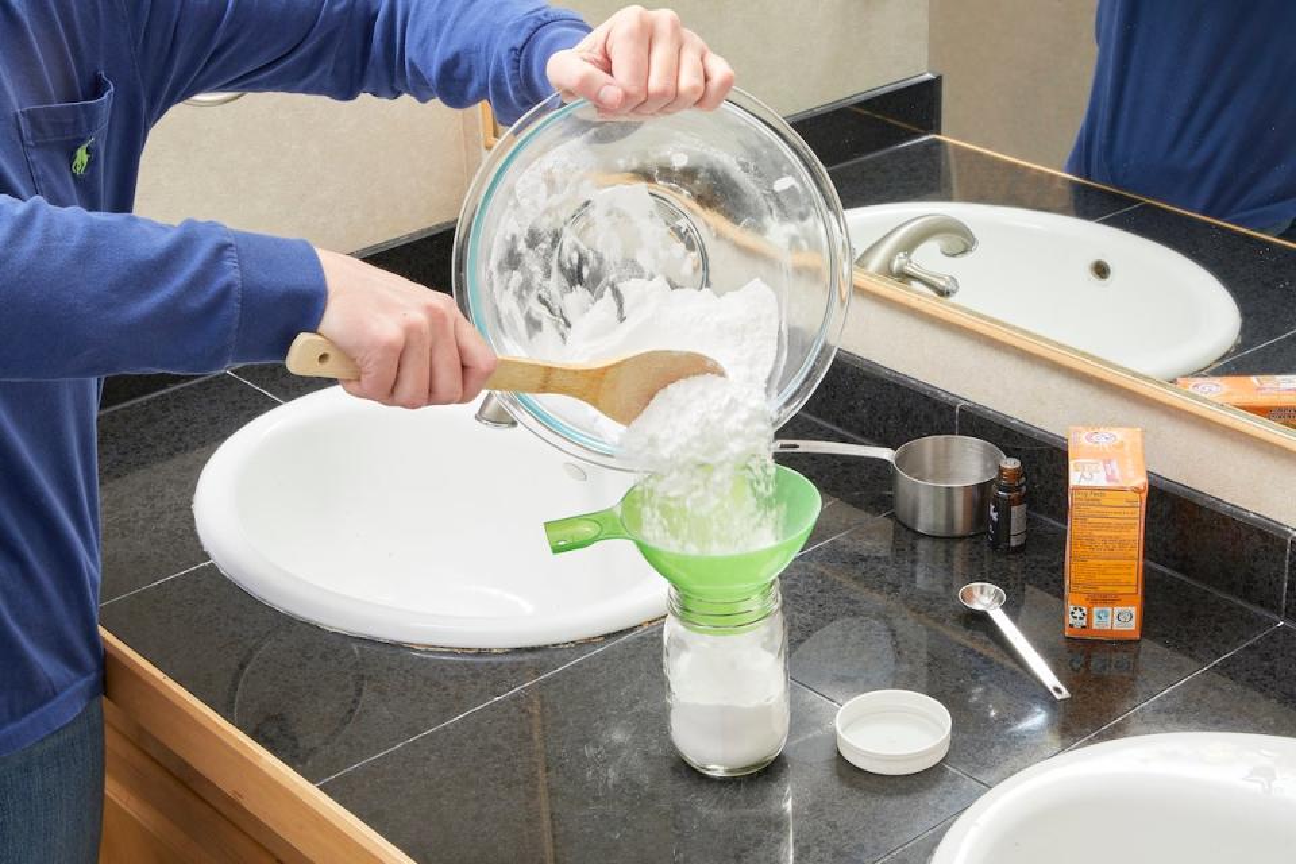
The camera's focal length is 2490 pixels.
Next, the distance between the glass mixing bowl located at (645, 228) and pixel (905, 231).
0.47 m

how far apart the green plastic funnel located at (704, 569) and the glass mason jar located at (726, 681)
0.10 m

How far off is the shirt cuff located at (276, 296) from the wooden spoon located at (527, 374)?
0.16 m

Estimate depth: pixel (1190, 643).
1.74 m

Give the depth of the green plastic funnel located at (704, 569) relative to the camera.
1.54 m

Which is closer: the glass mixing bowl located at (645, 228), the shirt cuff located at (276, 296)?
The shirt cuff

